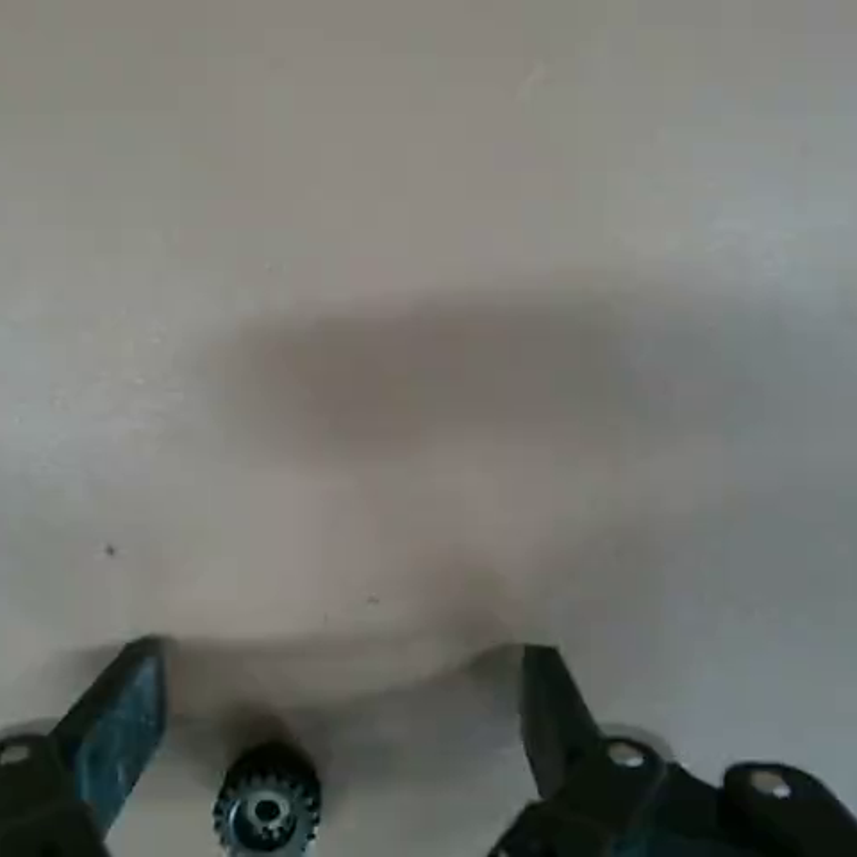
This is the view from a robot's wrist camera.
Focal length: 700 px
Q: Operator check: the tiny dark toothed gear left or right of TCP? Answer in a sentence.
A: The side of the gripper that the tiny dark toothed gear is on is the left.
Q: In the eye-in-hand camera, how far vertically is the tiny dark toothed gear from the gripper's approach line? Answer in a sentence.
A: In the tool frame, the up-or-down offset from the tool line to the tiny dark toothed gear is 2.6 cm down.
